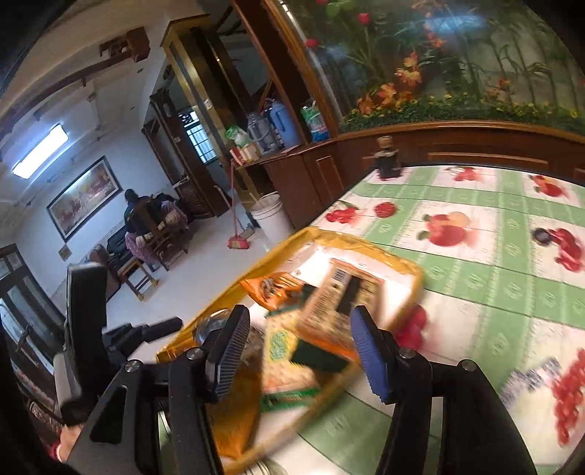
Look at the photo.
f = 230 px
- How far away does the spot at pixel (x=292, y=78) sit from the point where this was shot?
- 1.295 m
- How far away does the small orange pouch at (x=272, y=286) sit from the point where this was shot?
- 0.270 m
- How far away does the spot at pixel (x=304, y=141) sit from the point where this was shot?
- 1.459 m
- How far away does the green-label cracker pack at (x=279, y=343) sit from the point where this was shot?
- 0.190 m
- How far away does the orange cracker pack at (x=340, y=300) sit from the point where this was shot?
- 0.194 m
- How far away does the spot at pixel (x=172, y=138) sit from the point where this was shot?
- 3.042 m
